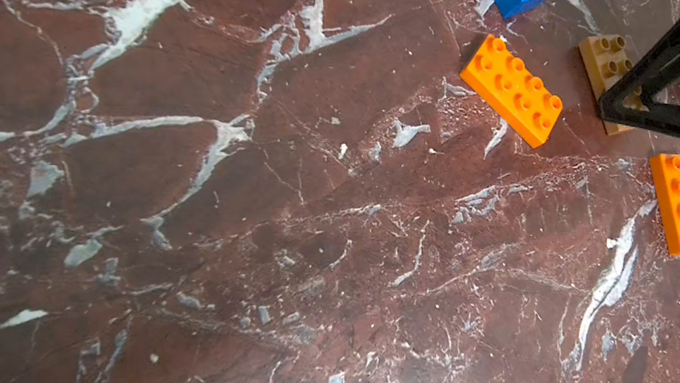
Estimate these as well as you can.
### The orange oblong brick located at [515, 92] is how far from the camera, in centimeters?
27 centimeters

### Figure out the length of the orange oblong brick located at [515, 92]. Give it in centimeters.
6 centimeters

